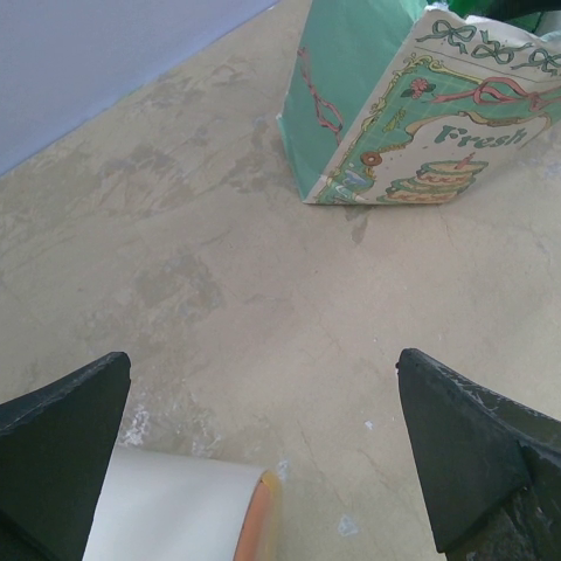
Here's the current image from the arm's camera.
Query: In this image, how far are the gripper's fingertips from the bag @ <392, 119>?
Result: 10.7 inches
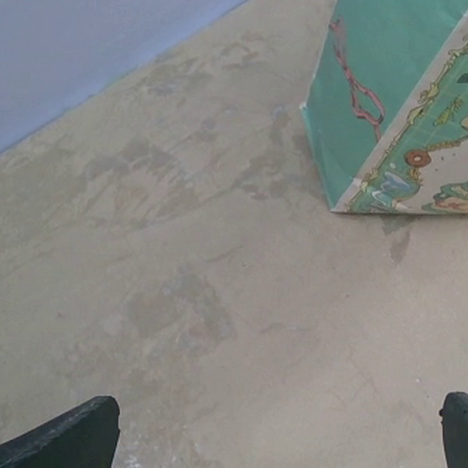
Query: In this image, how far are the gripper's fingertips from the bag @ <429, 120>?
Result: 10.8 inches
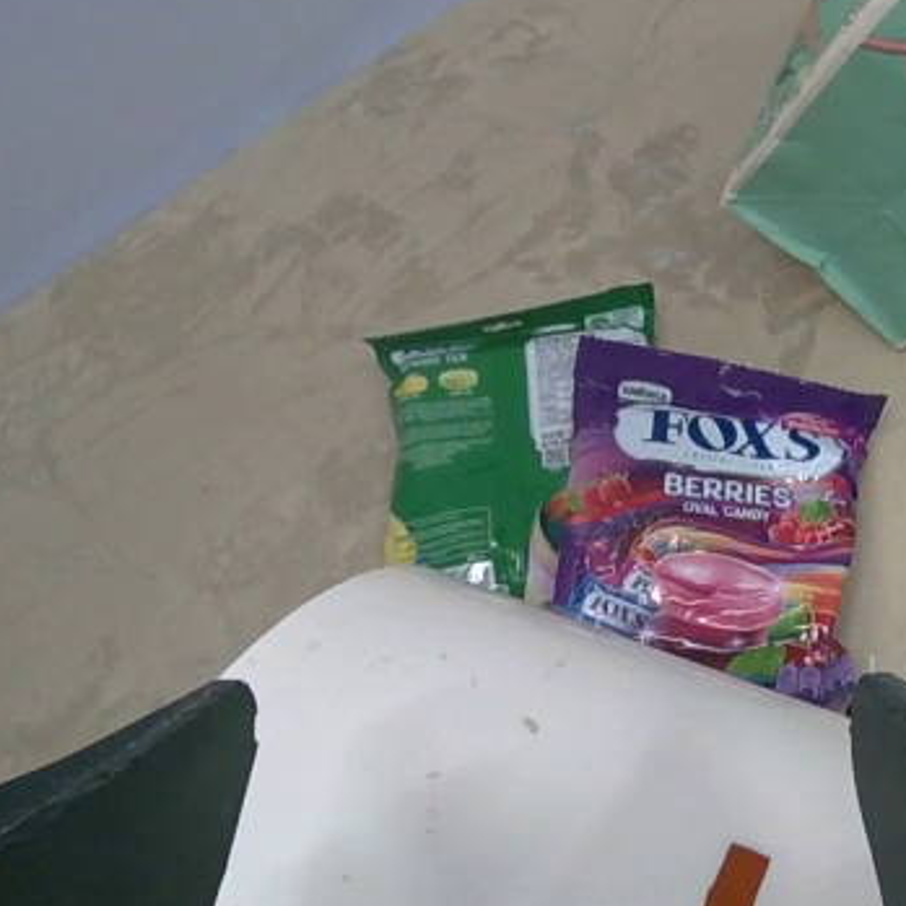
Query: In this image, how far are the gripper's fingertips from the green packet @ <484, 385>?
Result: 13.3 inches
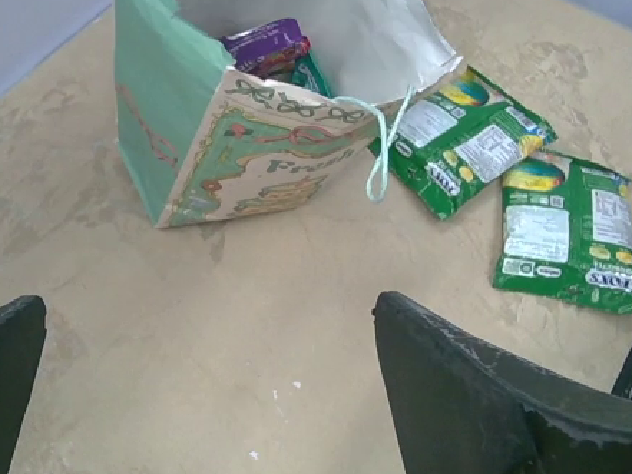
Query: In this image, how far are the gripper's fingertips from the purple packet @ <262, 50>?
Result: 13.8 inches
